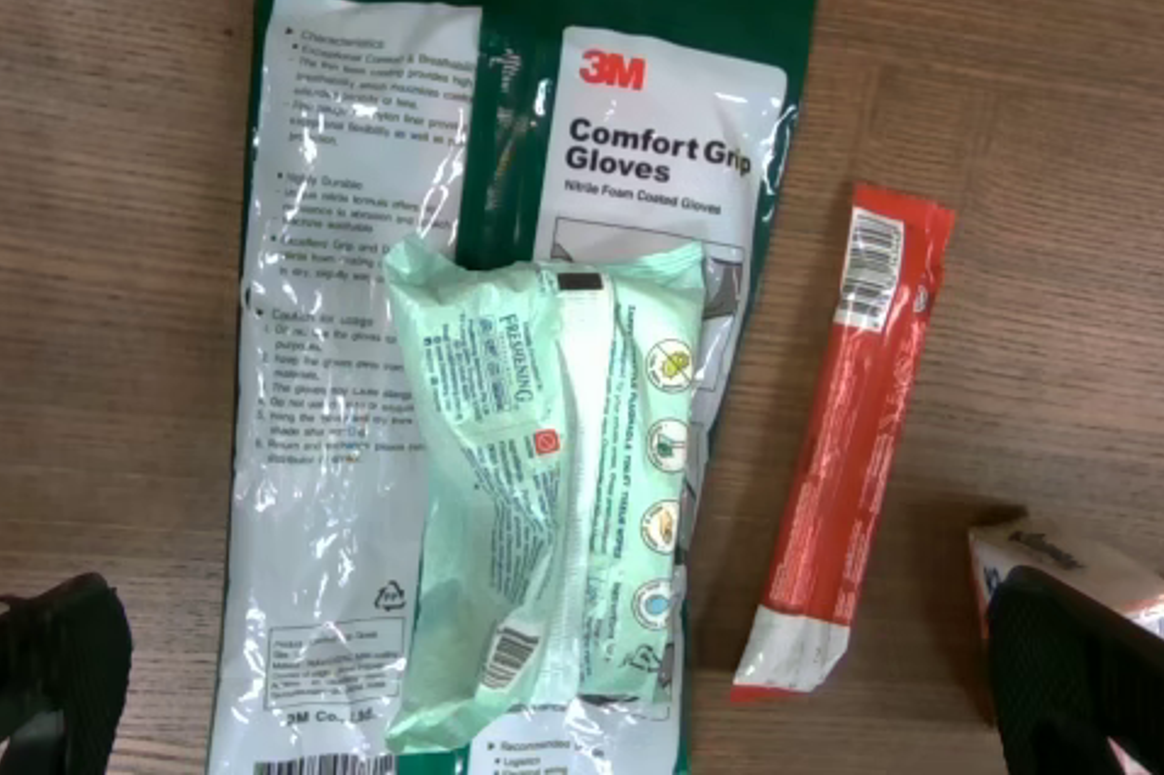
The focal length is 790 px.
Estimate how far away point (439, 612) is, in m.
0.196
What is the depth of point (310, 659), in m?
0.201
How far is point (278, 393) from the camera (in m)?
0.193
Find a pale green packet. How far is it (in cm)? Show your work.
Position in the image: (544, 344)
Edges: (544, 264), (544, 703)
Size in the image = 703 - 264 = 439 px
Real size: about 10.9 cm
Depth = focal length * real size / size in the image = 790 * 10.9 / 439 = 19.6 cm
